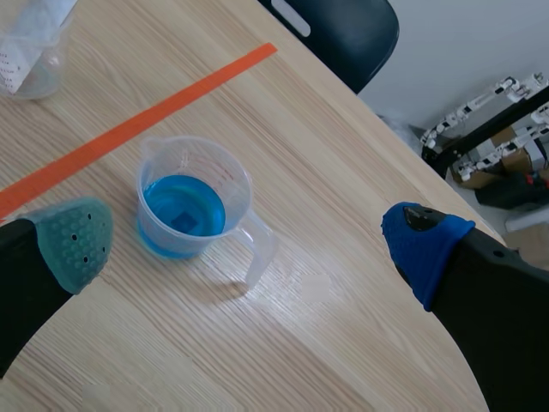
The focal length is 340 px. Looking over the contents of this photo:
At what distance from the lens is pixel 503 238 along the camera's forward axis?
2.292 meters

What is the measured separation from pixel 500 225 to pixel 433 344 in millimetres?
2297

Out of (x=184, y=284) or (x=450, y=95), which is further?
(x=450, y=95)

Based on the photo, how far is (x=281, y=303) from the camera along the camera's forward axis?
1.173ft

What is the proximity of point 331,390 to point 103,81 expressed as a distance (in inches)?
16.33

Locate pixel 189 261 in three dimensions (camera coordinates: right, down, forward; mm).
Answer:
(-89, 56, 330)

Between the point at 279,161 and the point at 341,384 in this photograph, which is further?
the point at 279,161

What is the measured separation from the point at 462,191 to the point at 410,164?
1.897 meters

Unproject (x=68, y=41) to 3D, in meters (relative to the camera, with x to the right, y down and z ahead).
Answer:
(-0.239, -0.184, 0.374)

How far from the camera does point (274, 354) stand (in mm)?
331

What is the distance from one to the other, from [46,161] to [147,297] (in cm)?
15.8

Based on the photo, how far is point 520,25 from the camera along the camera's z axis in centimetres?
134.8

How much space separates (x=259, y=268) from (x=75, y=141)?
0.221 metres

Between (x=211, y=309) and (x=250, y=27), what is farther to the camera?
(x=250, y=27)

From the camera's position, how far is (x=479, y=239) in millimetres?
80

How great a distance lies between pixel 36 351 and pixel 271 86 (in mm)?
414

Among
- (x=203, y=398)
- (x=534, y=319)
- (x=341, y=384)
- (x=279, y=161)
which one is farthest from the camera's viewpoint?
(x=279, y=161)

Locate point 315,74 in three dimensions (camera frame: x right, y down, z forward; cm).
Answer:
(5.9, -21.6, 55.7)

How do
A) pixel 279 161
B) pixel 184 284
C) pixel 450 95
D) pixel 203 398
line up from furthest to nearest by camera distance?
pixel 450 95
pixel 279 161
pixel 184 284
pixel 203 398

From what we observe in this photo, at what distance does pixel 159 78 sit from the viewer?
0.409 meters

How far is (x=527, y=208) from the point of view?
2.366 meters

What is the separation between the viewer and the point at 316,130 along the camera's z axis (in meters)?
0.501

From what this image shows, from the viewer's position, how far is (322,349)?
0.357 meters
